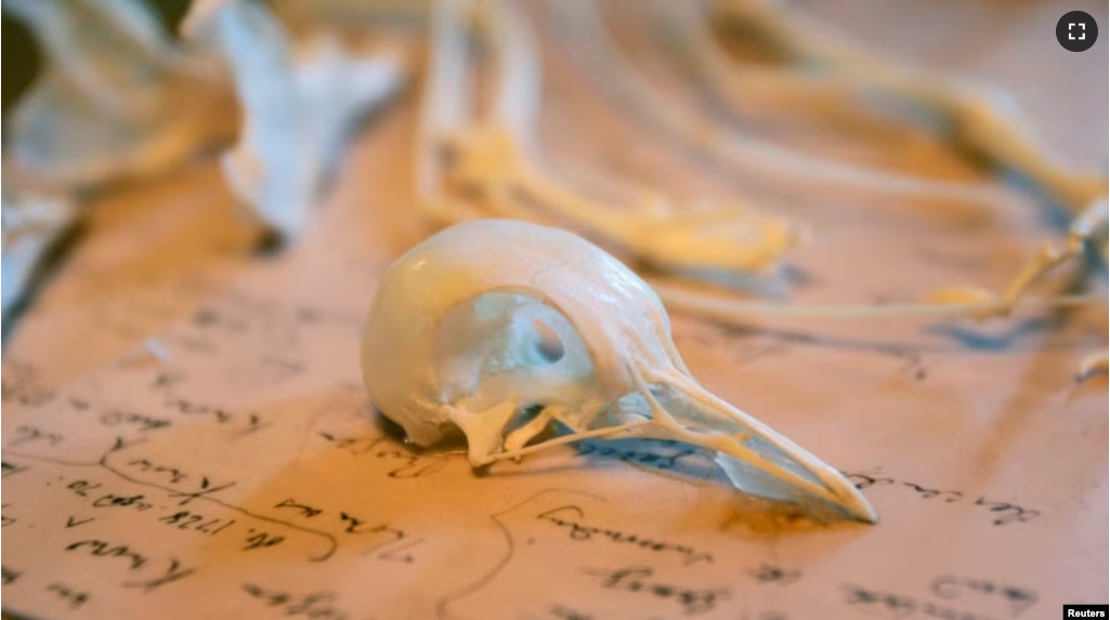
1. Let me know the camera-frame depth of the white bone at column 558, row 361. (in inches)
about 6.1 inches
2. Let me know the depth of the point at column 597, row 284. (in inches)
about 5.8 inches
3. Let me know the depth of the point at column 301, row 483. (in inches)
about 6.1 inches
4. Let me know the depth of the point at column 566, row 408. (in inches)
about 6.0 inches
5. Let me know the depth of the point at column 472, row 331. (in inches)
about 6.0 inches
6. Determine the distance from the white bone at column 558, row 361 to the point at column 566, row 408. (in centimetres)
about 0.5 centimetres
